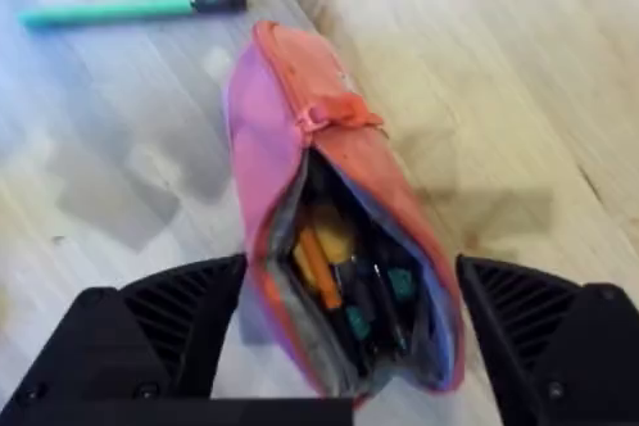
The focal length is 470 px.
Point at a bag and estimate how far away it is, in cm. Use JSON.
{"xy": [308, 140], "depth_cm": 20.9}
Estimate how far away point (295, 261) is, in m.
0.275
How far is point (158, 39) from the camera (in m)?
0.303
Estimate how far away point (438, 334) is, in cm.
23.9
